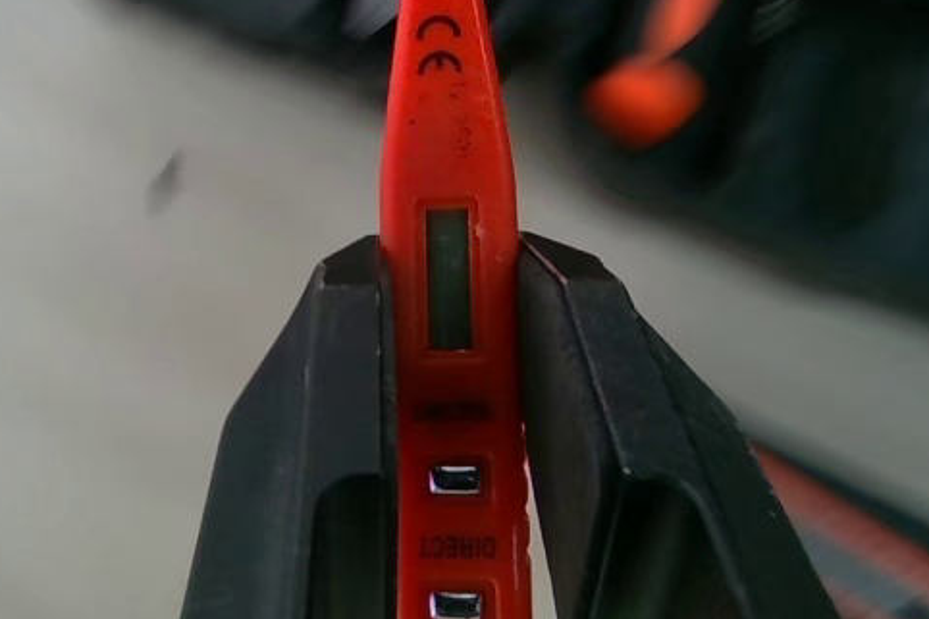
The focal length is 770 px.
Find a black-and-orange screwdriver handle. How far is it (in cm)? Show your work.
Pixel: (450, 238)
Edge pixels: (382, 252), (517, 247)
Apparent span = sqrt((517 - 382)^2 + (252 - 247)^2) = 135 px
Actual span ≈ 1.6 cm
Depth = focal length * actual span / apparent span = 770 * 1.6 / 135 = 9.1 cm
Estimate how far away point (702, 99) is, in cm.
17.4
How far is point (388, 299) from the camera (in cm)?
7.9
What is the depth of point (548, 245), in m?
0.092
